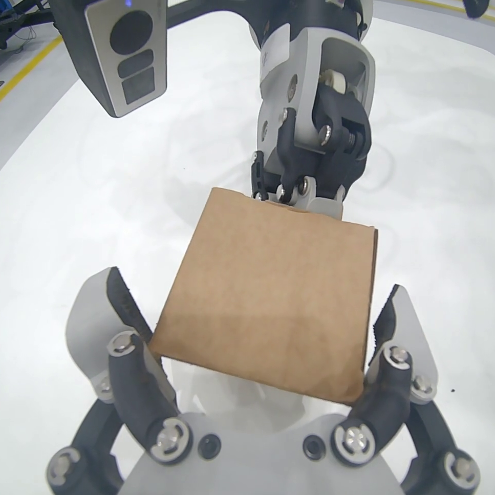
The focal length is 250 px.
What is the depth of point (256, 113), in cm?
26.6
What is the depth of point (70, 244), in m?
0.193
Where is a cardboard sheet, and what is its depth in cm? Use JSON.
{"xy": [269, 301], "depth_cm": 9.7}
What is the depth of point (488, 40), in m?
1.581
